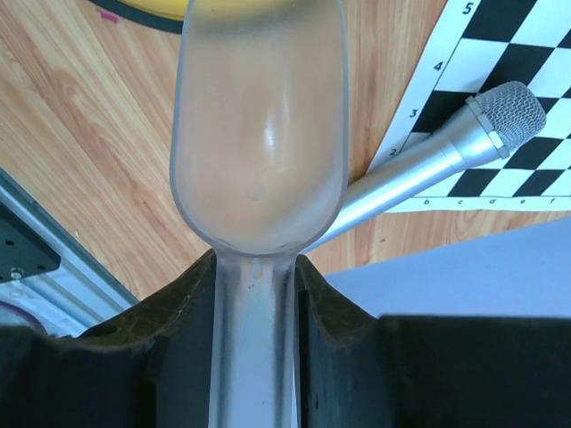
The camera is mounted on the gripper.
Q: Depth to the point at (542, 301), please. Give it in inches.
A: 18.1 in.
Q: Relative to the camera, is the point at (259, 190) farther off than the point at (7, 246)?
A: No.
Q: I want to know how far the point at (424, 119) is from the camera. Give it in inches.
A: 11.4 in.
